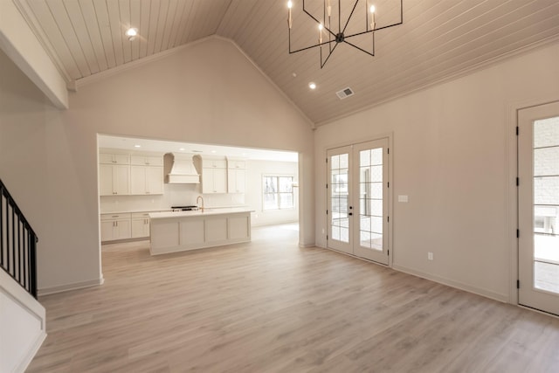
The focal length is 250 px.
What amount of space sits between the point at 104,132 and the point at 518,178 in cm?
586

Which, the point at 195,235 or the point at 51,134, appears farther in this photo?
the point at 195,235

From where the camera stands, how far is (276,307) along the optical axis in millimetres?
3100

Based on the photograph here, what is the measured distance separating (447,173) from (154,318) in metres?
4.47

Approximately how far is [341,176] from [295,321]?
3.50m

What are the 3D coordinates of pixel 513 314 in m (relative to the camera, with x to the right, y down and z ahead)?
(2.72, 1.50, 2.88)

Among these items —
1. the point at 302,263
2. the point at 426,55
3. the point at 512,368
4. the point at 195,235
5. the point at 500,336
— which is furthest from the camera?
the point at 195,235

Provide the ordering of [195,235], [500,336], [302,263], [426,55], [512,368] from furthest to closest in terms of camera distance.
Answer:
[195,235]
[302,263]
[426,55]
[500,336]
[512,368]

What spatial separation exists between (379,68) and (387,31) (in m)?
0.61

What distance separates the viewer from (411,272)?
4211 mm

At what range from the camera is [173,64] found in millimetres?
4488

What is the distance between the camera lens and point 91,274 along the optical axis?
3.84 m

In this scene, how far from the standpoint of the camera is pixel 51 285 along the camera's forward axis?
11.8ft

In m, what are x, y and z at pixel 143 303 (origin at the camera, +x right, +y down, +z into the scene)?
(-1.79, 1.54, 3.25)

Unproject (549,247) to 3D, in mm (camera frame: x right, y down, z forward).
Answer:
(3137, 709, 2865)

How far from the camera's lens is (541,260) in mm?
2936

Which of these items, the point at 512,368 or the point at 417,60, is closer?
the point at 512,368

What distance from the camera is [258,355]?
88.0 inches

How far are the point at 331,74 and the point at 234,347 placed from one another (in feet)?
14.7

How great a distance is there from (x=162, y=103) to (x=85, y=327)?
3.46m

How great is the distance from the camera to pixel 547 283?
2.89 meters

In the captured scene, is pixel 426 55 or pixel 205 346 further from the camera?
pixel 426 55

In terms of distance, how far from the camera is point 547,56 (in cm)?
285
